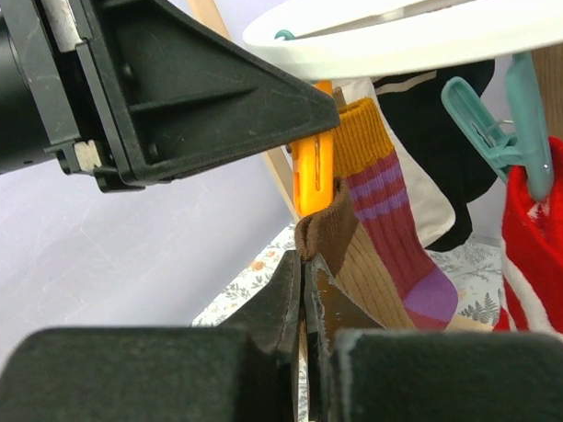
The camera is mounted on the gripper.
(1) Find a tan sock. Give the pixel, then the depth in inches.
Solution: x=340, y=235, 6.9 inches
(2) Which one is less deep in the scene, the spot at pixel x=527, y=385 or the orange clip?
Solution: The spot at pixel x=527, y=385
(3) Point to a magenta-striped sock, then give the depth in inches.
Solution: x=391, y=235, 11.2 inches
